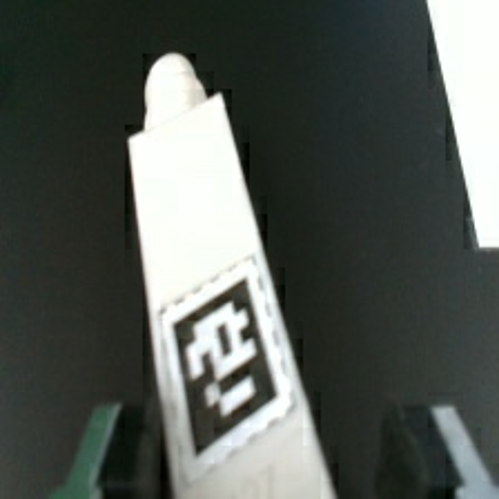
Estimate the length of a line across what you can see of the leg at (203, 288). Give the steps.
Physical size ≈ 3.1 cm
Edge pixels: (147, 305), (267, 271)
Size in pixels = √((267 - 147)² + (305 - 271)²) = 125 px
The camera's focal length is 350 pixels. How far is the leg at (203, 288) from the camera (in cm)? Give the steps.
Depth = focal length × physical size / size in pixels = 350 × 3.1 / 125 = 8.7 cm
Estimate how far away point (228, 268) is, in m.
0.09
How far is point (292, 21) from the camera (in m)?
0.17
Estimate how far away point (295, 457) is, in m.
0.07
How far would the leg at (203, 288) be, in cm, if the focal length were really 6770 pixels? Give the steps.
Depth = focal length × physical size / size in pixels = 6770 × 3.1 / 125 = 167.9 cm
